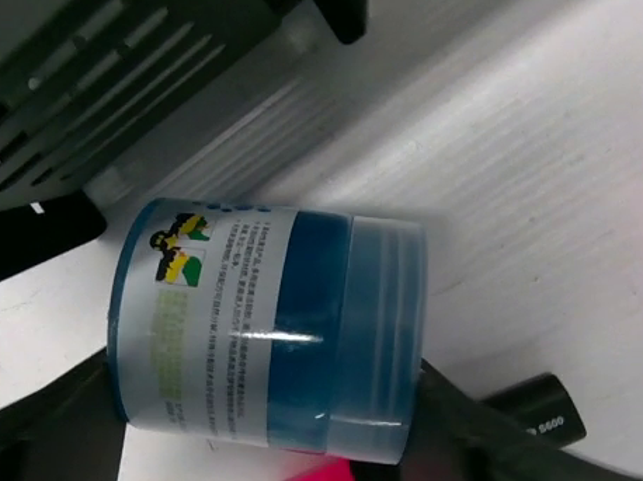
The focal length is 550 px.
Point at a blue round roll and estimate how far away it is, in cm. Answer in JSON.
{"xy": [273, 328], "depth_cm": 11.8}
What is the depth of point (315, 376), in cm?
11.8
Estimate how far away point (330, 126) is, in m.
0.164
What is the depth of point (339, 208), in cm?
17.1
